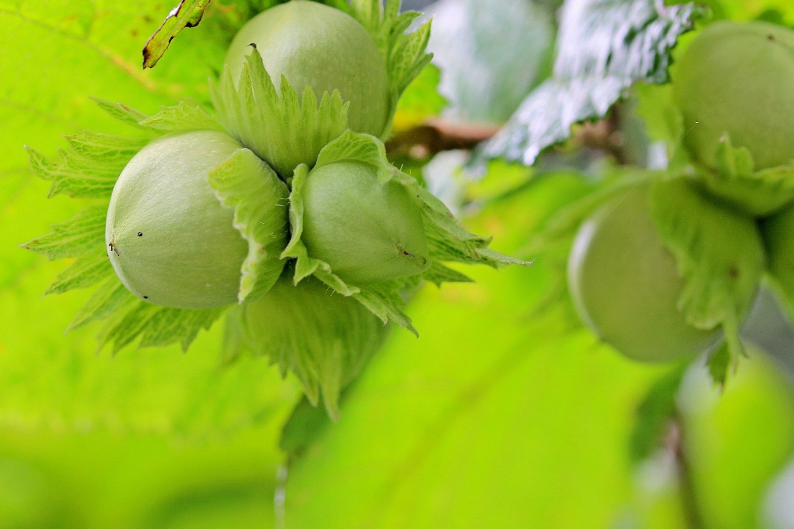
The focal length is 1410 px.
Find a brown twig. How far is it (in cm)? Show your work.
Location: (438, 138)
Edges: (386, 146), (500, 126)
Size in the image = √((500 - 386)² + (146 - 126)²) = 116 px
Actual size ≈ 1.5 cm
Depth = focal length · actual size / size in the image = 1410 · 1.5 / 116 = 18.2 cm
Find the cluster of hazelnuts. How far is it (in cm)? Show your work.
Location: (334, 194)
Edges: (134, 294), (387, 74)
Size in the image = √((387 - 134)² + (294 - 74)²) = 335 px
Actual size ≈ 3.2 cm
Depth = focal length · actual size / size in the image = 1410 · 3.2 / 335 = 13.5 cm
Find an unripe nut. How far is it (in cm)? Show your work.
Location: (176, 223)
Edges: (171, 135), (181, 307)
Size in the image = √((181 - 171)² + (307 - 135)²) = 172 px
Actual size ≈ 1.6 cm
Depth = focal length · actual size / size in the image = 1410 · 1.6 / 172 = 13.1 cm
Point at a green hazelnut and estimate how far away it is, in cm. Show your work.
Location: (631, 282)
Edges: (599, 208), (662, 361)
Size in the image = √((662 - 599)² + (361 - 208)²) = 165 px
Actual size ≈ 1.9 cm
Depth = focal length · actual size / size in the image = 1410 · 1.9 / 165 = 16.2 cm
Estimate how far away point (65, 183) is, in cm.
14.1
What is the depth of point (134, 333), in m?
0.145
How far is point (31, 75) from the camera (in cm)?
15.8
